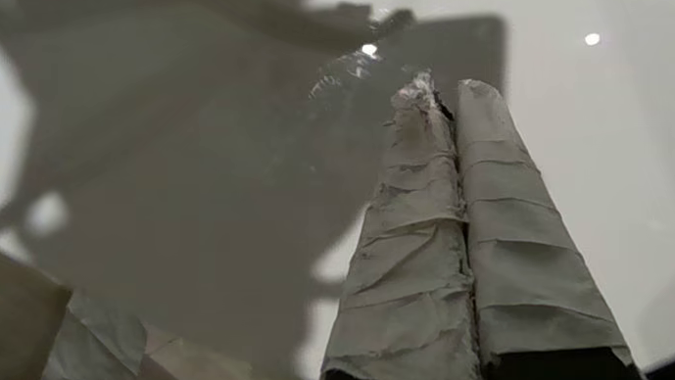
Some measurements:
Question: camera to the spot at (86, 356) distance pls
Answer: 58.5 centimetres.

Question: How far from the camera would you say the spot at (46, 337) is?
Answer: 72.0 centimetres.

Question: The spot at (175, 368) — depth?
Answer: 102.0 centimetres.

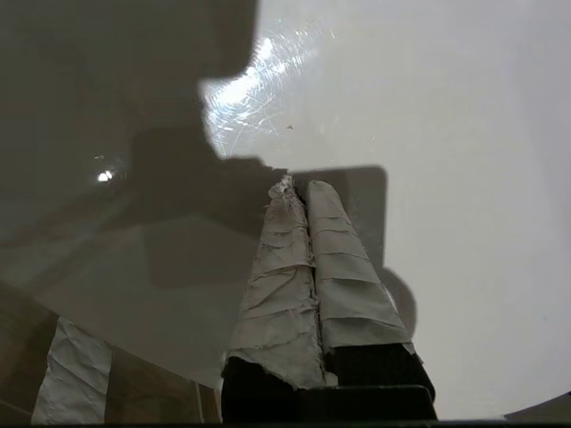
Question: camera to the spot at (8, 304) distance pls
Answer: 54.2 centimetres.

Question: How far from the camera would you say the spot at (88, 385) is?
Answer: 44.7 centimetres.

Question: The spot at (23, 315) — depth?
Answer: 55.5 centimetres.

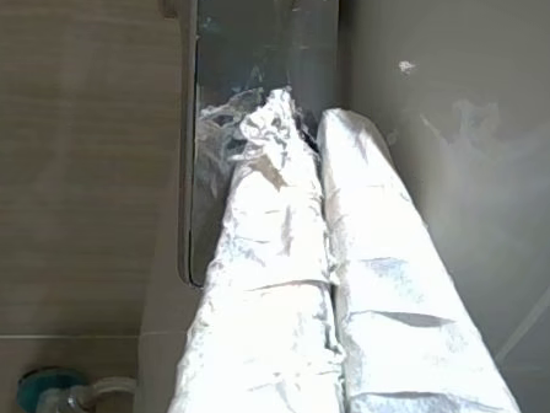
Question: camera to the spot at (15, 119) distance pls
Answer: 40.7 centimetres.

Question: How far from the camera would you say the spot at (65, 284) is?
Answer: 51.3 centimetres.

Question: The spot at (87, 118) — depth?
Answer: 41.7 centimetres.

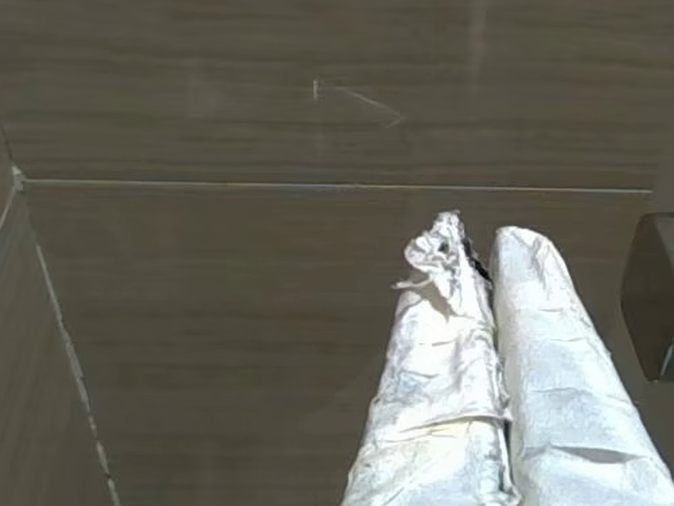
Question: camera to the spot at (27, 38) distance pls
Answer: 38.9 centimetres.

Question: How far from the camera would you say the spot at (287, 487) is?
Answer: 64.5 centimetres.

Question: The spot at (167, 139) — depth?
Answer: 42.8 centimetres.

